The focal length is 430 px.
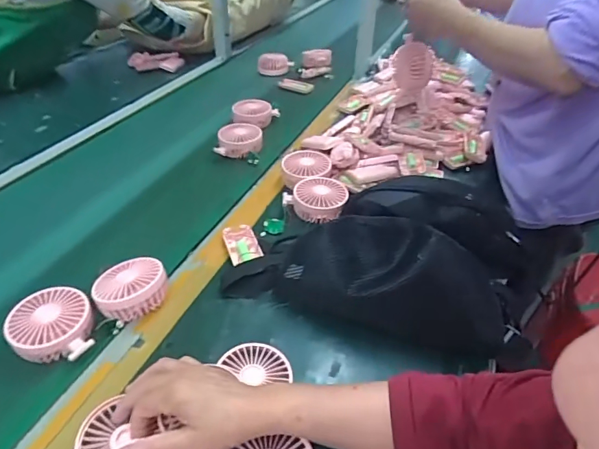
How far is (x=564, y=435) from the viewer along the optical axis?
27.7 centimetres

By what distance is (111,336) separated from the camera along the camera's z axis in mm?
523

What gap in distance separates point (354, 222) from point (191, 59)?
0.900 metres

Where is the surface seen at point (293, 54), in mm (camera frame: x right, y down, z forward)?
(-22, -607, 1510)

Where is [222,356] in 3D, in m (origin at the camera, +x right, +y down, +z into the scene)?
(-0.088, 0.150, 0.488)

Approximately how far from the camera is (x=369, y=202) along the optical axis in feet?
2.027

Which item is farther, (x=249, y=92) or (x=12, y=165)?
(x=249, y=92)

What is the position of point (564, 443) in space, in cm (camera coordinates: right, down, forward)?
(16.8, 13.9, 27.3)

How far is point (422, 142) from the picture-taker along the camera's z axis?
2.700 feet

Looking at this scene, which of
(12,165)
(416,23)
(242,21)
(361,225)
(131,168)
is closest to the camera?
(361,225)

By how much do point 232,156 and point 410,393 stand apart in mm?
568

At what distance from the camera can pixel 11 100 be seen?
1.023 m

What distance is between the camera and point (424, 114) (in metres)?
0.870

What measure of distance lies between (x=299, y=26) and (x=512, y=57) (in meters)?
1.066

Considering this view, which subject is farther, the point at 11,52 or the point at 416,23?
the point at 11,52

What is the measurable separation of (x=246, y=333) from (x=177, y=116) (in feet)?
2.196

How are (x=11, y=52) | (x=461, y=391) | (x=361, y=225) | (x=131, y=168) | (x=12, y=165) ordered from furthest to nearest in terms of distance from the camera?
(x=11, y=52) → (x=131, y=168) → (x=12, y=165) → (x=361, y=225) → (x=461, y=391)

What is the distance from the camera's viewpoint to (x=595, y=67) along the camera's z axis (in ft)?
1.659

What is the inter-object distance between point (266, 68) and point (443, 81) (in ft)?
1.516

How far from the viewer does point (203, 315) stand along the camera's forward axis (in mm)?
541

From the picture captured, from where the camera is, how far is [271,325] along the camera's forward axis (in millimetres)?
543

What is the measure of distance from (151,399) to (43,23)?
3.394ft

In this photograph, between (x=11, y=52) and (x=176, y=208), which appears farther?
(x=11, y=52)
